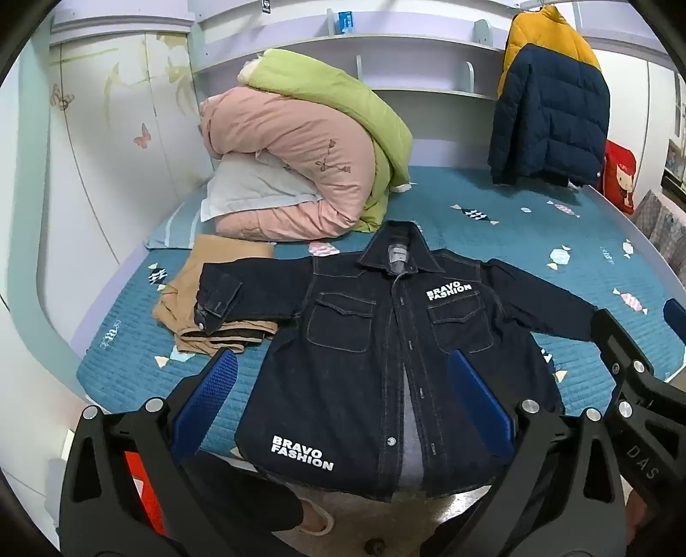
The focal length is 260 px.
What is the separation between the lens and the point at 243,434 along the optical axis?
0.340m

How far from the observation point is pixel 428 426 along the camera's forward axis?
1.109 ft

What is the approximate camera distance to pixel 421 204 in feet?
2.860

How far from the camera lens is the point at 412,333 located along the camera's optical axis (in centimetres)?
48.2

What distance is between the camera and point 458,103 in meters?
0.895

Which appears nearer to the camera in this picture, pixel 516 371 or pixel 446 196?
pixel 516 371

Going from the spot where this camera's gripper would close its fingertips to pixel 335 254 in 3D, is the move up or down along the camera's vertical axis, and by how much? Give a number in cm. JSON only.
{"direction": "up", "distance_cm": 9.5}

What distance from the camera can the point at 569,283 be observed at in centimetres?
52.7

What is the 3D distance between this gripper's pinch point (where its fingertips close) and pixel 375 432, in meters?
0.293

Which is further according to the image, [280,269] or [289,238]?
[289,238]

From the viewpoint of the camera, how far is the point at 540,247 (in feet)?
2.138

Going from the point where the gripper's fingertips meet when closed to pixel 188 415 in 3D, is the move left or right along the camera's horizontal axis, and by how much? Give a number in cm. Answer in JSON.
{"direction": "left", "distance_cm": 5.1}

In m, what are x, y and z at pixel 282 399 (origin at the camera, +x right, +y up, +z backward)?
(-0.100, -0.199, -0.391)

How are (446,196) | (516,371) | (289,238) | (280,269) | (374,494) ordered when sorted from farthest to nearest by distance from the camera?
(446,196) → (289,238) → (280,269) → (516,371) → (374,494)

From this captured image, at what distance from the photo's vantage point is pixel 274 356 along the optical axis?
0.452m

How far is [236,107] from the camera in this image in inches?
21.89

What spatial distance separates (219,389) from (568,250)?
3.155ft

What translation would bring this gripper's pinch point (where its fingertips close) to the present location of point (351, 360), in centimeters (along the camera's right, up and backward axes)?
(1.4, -11.0, -31.3)

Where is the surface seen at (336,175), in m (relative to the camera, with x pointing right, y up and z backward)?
(-0.017, 0.256, -0.626)

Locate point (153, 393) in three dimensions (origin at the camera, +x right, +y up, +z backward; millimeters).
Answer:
(-384, -234, -392)

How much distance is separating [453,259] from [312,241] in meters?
0.389

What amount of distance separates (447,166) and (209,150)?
1.024 meters

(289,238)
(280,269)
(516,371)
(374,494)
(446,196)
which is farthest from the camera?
(446,196)

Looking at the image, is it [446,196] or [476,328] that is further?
[446,196]

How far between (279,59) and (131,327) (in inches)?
33.90

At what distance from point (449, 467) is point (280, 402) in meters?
0.285

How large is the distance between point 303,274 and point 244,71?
1.997 feet
